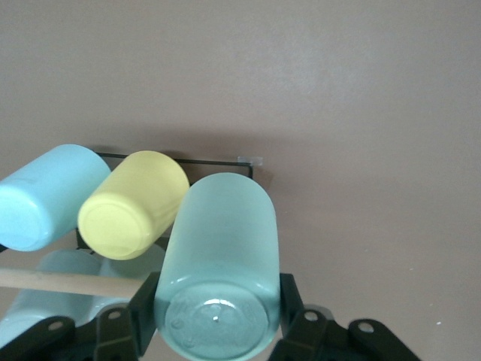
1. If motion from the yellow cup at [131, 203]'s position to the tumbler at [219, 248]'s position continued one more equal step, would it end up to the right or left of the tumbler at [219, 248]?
Right
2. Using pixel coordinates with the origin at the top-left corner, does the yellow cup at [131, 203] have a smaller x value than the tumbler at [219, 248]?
Yes
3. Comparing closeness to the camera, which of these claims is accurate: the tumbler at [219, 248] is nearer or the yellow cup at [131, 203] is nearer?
The tumbler is nearer
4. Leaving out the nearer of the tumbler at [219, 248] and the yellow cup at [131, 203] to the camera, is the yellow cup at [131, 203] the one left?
Yes
